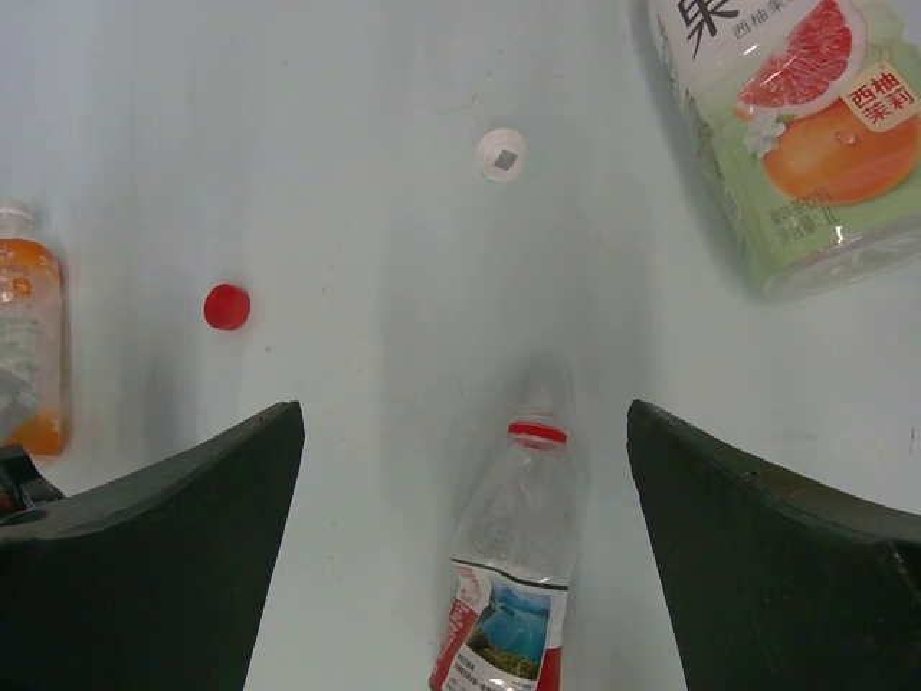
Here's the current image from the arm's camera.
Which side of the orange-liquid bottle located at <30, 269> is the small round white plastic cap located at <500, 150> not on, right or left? left
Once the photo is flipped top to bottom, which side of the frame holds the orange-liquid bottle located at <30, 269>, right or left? left
